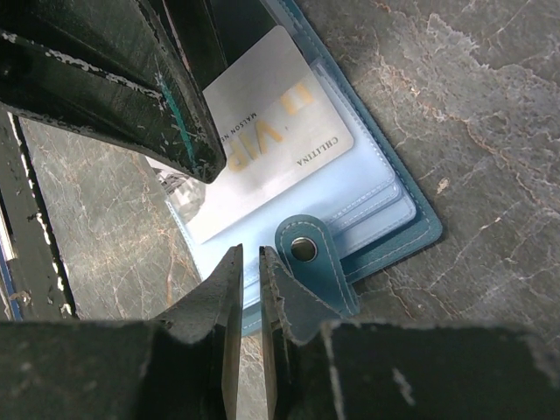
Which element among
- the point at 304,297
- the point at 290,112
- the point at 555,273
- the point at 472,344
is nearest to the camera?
the point at 472,344

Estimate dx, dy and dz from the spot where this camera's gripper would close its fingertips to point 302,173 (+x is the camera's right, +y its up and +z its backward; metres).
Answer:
(0.020, 0.032, -0.001)

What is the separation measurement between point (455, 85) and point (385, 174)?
0.039 metres

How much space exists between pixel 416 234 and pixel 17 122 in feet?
0.905

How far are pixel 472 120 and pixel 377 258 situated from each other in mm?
58

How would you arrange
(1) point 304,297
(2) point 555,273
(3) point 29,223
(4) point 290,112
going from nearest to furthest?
(1) point 304,297
(2) point 555,273
(4) point 290,112
(3) point 29,223

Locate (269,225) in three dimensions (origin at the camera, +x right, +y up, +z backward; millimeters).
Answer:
(-5, -6, -159)

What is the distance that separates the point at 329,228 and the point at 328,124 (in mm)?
39

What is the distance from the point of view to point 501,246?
0.131m

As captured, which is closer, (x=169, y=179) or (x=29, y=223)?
(x=169, y=179)

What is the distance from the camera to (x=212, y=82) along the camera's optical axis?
0.159 metres

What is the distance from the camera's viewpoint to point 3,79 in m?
0.108

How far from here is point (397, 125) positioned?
144 mm

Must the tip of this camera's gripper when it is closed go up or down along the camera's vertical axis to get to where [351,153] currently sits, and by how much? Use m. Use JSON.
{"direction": "up", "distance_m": 0.038}

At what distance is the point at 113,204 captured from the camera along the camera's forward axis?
0.707ft

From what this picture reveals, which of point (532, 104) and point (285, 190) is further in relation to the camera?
point (285, 190)

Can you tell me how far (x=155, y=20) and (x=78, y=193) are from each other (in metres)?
0.165

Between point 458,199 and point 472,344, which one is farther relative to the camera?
point 458,199

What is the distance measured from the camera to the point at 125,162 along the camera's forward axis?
210 millimetres

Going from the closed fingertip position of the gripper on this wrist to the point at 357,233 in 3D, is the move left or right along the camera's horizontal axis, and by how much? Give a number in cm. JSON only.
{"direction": "right", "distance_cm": 4.0}

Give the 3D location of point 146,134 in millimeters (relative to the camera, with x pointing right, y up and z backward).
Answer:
(-46, 26, -127)

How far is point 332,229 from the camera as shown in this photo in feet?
0.476

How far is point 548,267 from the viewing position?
125 millimetres

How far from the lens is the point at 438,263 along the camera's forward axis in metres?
0.140

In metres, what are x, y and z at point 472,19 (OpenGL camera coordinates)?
(0.065, 0.064, -0.132)

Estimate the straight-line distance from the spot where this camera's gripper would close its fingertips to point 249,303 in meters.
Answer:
0.025
